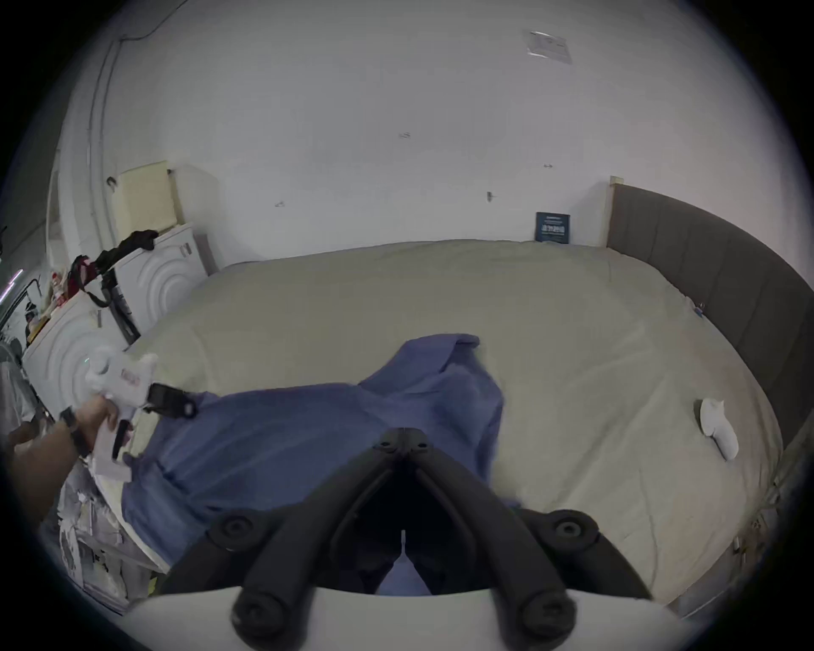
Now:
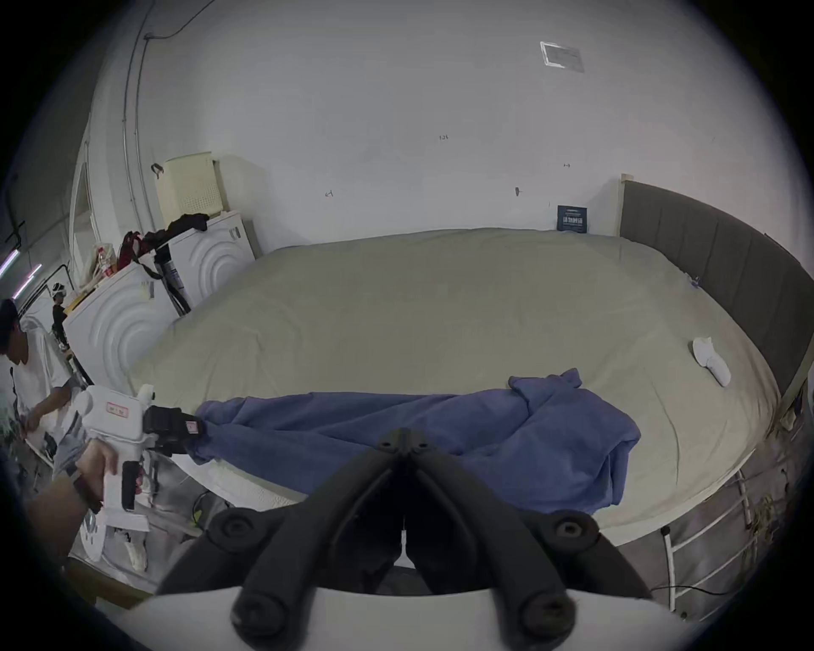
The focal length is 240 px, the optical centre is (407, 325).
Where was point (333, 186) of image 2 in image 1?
[284, 196]
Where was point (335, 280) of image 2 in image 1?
[262, 316]
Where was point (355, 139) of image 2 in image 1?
[306, 142]
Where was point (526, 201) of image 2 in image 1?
[501, 209]
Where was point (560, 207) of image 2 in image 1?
[539, 214]
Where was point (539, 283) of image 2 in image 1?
[507, 326]
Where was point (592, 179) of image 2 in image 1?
[577, 182]
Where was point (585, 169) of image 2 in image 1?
[570, 171]
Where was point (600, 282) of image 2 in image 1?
[589, 319]
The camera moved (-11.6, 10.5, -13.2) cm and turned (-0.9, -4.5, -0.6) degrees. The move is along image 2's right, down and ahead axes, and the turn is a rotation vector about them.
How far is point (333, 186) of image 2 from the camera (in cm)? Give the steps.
In image 1: (284, 196)
Lens distortion: too large to triangulate
Depth ≈ 114.5 cm
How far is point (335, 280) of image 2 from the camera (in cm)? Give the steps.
In image 1: (262, 316)
Lens distortion: too large to triangulate
Depth ≈ 73.6 cm
